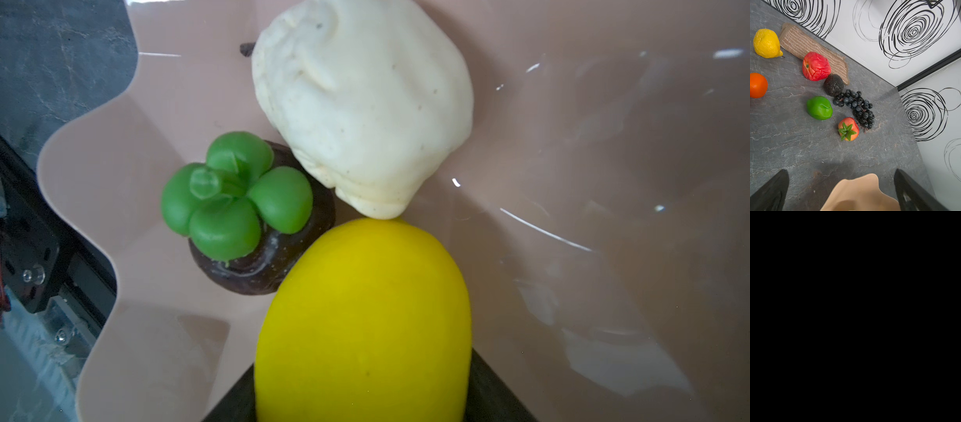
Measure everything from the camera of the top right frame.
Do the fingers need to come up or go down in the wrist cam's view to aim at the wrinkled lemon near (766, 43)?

up

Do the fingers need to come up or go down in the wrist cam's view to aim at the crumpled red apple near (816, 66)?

up

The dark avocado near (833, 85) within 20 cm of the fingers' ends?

no

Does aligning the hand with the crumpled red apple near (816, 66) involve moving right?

no

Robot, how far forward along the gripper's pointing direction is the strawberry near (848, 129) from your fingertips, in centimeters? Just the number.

18.4

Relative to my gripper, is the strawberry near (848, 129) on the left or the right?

right

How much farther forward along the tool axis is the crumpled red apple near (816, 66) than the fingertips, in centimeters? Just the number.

24.5

